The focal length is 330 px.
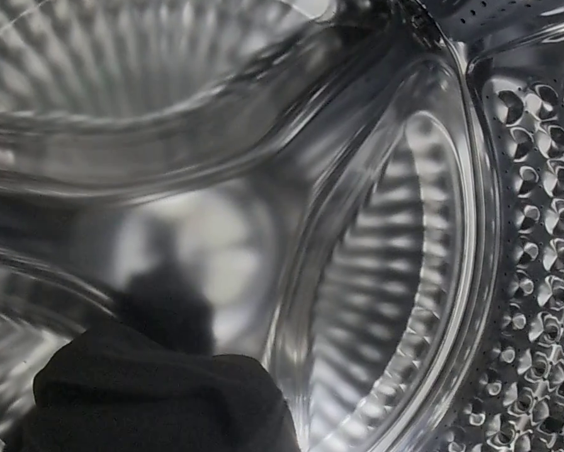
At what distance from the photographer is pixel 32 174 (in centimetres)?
13.5

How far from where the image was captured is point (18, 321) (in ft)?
0.44

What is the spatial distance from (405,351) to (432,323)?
32 mm

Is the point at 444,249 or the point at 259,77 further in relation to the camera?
the point at 444,249

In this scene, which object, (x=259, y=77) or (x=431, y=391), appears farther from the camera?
(x=431, y=391)

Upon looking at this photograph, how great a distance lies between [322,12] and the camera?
22.2cm

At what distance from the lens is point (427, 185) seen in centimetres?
26.5

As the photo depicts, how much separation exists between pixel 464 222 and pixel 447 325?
0.274 ft

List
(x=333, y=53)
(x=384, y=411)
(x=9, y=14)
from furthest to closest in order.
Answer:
(x=384, y=411)
(x=333, y=53)
(x=9, y=14)

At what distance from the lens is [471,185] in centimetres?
26.9

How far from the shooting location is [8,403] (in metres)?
0.13

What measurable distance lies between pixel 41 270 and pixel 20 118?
0.280 feet

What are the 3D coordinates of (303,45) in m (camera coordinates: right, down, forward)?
(0.018, -0.117, 0.209)

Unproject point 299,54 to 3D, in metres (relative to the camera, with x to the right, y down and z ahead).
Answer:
(0.015, -0.108, 0.204)

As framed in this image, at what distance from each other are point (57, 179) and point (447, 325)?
0.30 m

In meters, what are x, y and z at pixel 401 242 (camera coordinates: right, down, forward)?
(0.091, 0.010, 0.253)

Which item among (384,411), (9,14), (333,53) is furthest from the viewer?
(384,411)

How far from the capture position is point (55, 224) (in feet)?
0.45

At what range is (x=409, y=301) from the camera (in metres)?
0.26

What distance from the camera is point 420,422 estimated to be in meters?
0.25

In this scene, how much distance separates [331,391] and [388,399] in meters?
0.07
